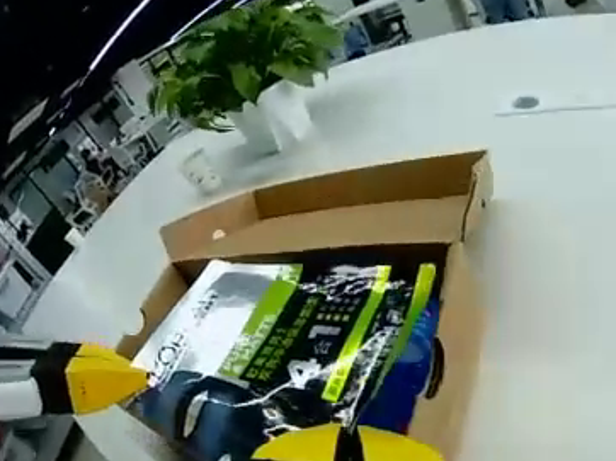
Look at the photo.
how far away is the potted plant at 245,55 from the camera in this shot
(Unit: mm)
576 mm
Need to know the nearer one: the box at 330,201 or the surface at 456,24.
The box at 330,201
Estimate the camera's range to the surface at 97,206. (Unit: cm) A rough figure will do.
459 cm
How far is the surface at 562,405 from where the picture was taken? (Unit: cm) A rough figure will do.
16 cm
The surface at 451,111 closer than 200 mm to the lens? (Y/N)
N
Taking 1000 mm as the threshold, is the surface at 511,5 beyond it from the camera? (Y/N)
Y
